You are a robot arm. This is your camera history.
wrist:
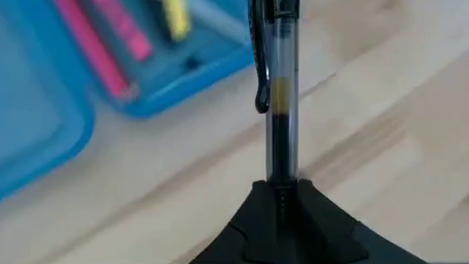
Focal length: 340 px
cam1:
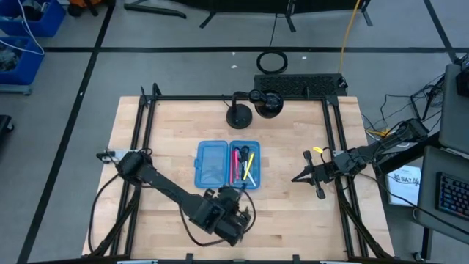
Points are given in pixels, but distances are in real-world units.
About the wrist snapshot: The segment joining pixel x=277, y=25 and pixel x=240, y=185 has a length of 17 centimetres.
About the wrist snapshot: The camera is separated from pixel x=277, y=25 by 9 centimetres.
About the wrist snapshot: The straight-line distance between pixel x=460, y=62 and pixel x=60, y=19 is 34 centimetres.
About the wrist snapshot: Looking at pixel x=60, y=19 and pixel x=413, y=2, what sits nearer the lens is pixel x=60, y=19.
